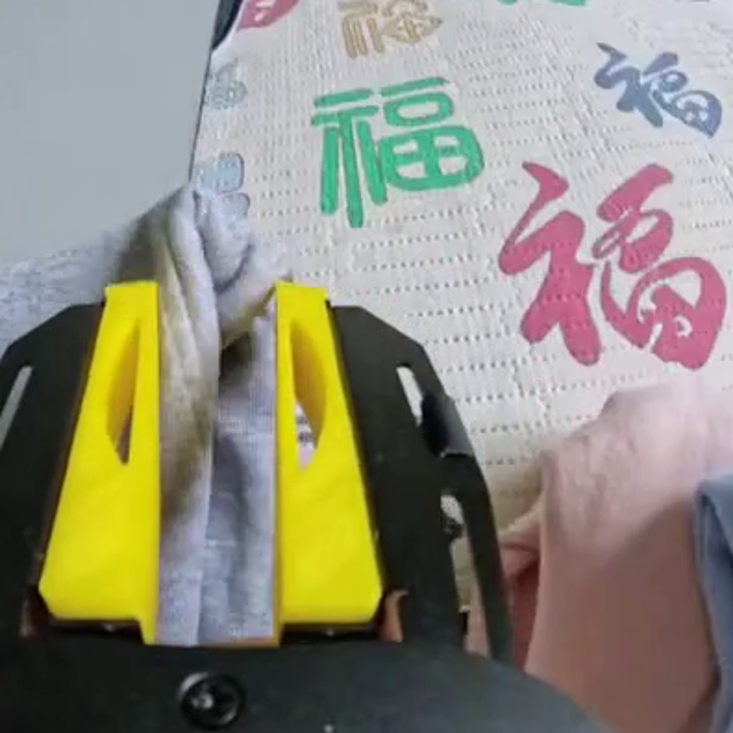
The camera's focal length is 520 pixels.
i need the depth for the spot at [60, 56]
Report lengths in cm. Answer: 38.5 cm.
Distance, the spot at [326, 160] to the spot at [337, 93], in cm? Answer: 6.6 cm.
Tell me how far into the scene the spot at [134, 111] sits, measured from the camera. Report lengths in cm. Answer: 32.9 cm.
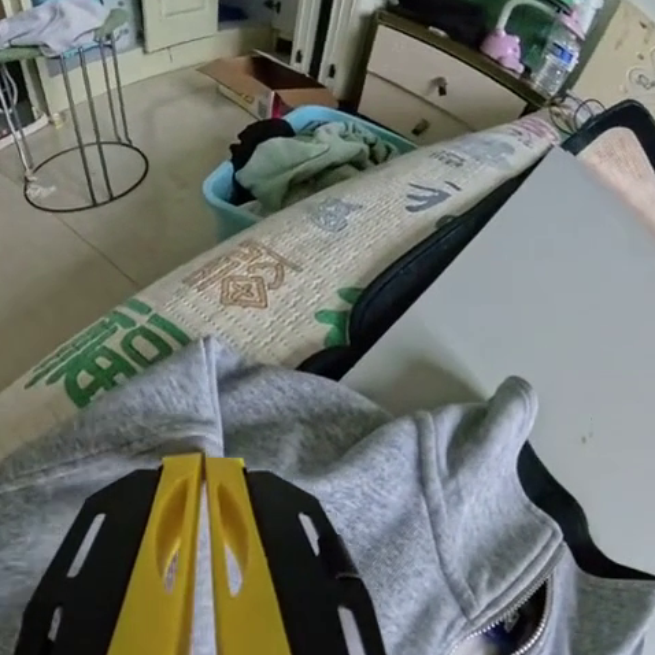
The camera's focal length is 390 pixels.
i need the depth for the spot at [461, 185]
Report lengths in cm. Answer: 54.5 cm.
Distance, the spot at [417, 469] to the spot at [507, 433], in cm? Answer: 6.7 cm.
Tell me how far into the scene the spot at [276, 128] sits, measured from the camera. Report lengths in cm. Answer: 87.2 cm.
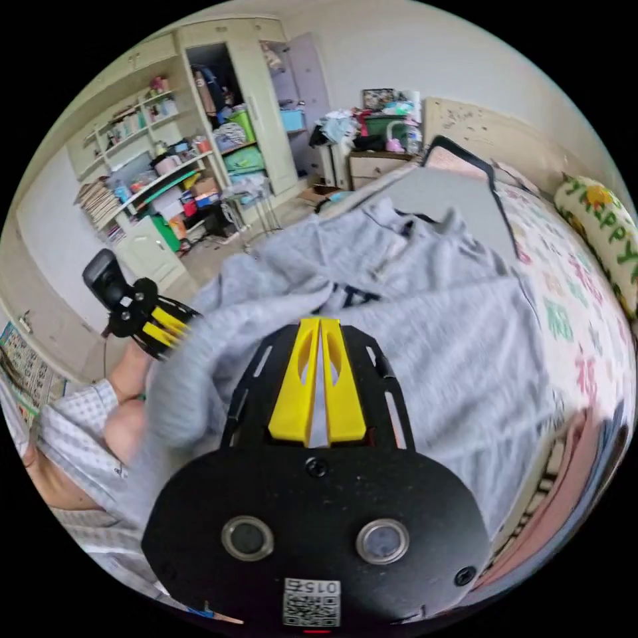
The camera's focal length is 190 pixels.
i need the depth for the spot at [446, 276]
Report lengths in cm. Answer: 30.3 cm.
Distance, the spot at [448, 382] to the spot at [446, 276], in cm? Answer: 20.7 cm.
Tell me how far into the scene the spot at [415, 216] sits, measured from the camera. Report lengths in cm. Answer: 41.0 cm.
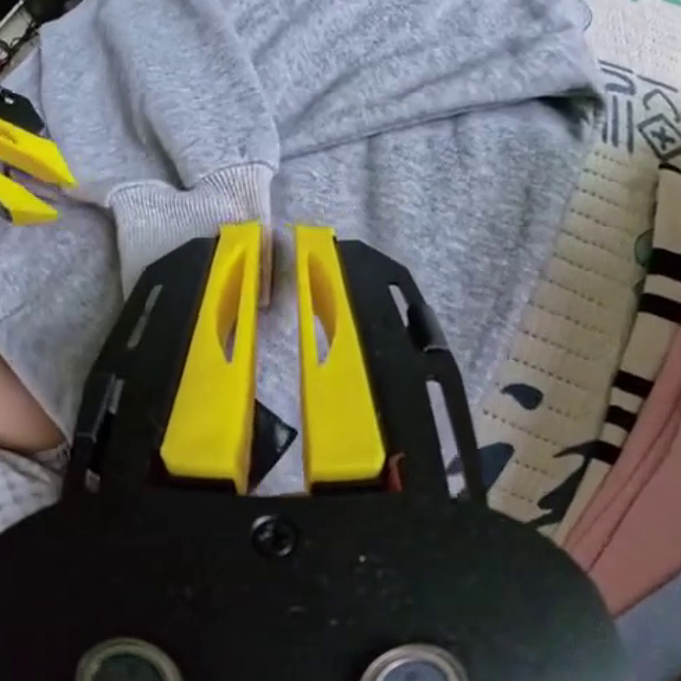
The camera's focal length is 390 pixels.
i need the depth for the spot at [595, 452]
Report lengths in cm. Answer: 18.1 cm.
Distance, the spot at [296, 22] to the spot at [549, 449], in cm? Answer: 33.8 cm.
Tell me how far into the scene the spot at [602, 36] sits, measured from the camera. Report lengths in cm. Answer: 21.3 cm.
